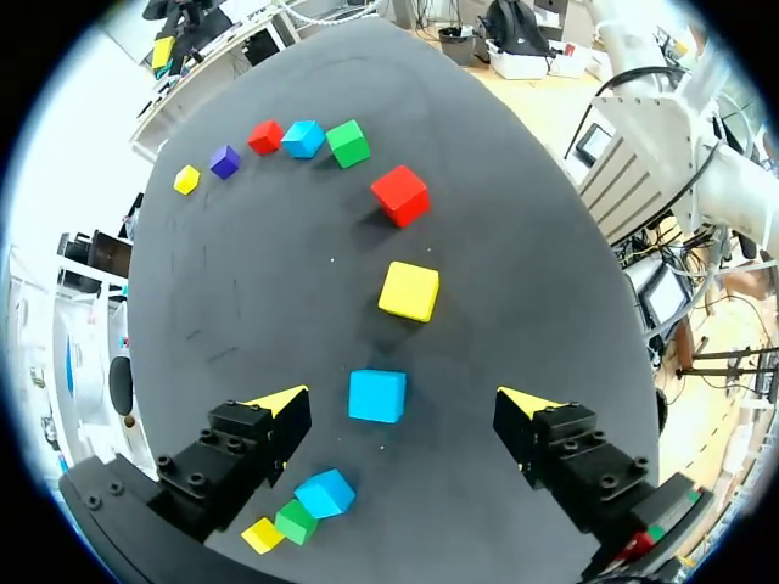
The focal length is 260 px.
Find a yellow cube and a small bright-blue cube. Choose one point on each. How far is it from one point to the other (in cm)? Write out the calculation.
Yellow cube: at (409, 291), depth ≈ 15.4 cm
Small bright-blue cube: at (377, 392), depth ≈ 14.7 cm
Offset in the image plane ≈ 6.4 cm
Depth offset = 15.4 − 14.7 = 0.7 cm
Distance = √(offset in the image plane² + depth offset²) = √(6.4² + 0.7²) = 6.4 cm
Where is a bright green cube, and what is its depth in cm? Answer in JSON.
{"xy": [347, 142], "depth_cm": 18.8}
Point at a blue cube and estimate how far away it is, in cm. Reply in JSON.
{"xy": [304, 136], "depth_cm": 20.2}
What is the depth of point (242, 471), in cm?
4.7
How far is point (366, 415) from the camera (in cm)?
14.5
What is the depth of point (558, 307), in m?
0.161
